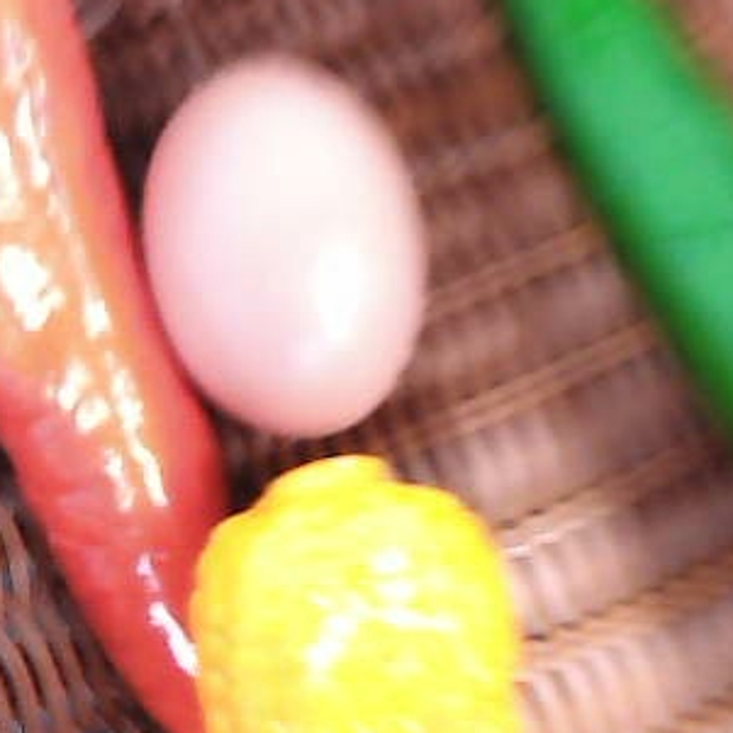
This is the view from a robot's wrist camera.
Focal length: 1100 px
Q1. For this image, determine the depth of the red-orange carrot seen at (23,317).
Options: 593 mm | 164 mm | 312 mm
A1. 164 mm

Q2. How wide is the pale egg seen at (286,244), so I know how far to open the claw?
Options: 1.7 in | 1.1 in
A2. 1.7 in

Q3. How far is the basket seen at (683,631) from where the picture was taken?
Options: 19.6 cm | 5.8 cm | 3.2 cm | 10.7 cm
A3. 19.6 cm

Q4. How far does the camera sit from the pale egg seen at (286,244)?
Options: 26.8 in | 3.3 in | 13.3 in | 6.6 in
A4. 6.6 in

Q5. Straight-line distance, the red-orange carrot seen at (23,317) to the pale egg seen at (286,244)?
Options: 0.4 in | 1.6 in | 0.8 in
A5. 1.6 in

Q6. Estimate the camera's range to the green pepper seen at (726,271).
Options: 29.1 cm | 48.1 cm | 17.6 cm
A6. 17.6 cm

